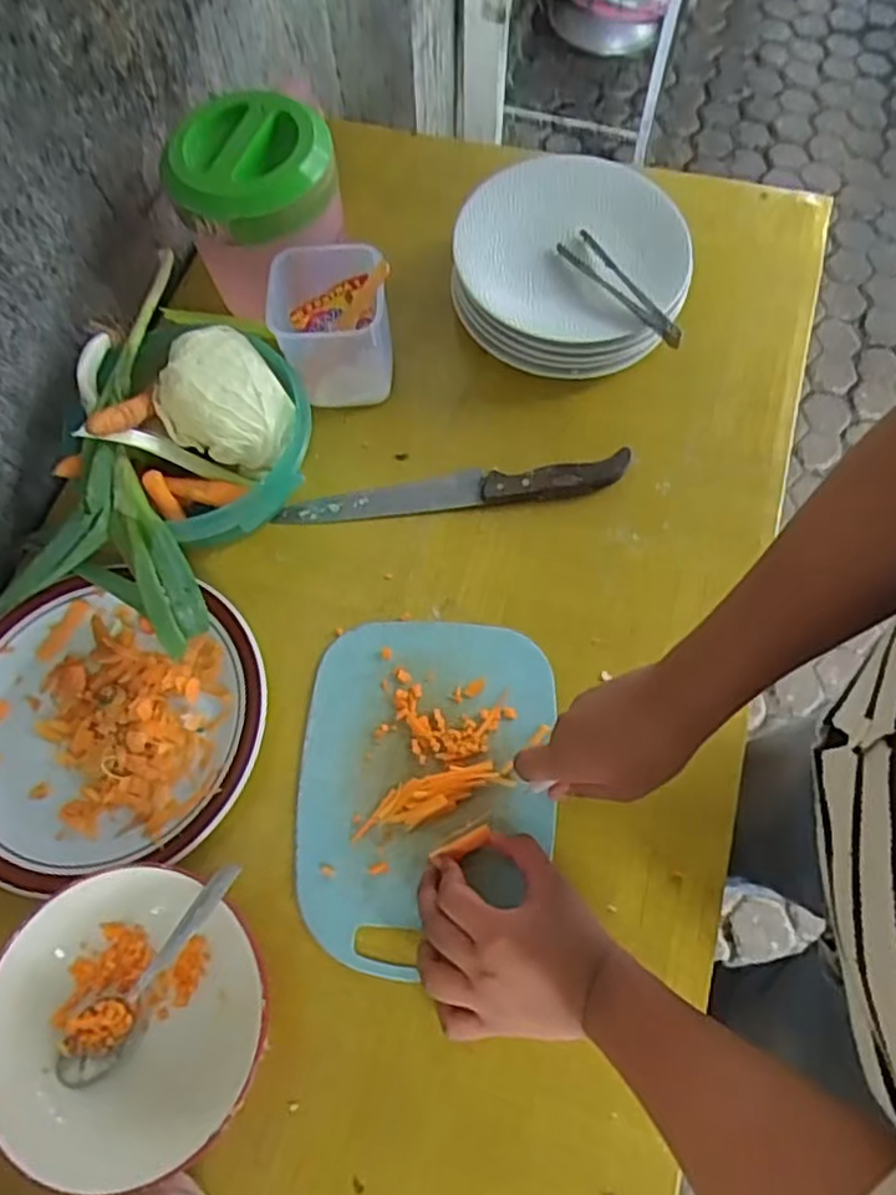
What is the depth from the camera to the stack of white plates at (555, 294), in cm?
67.9
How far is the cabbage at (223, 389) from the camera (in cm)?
59.2
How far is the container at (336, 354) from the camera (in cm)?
65.4
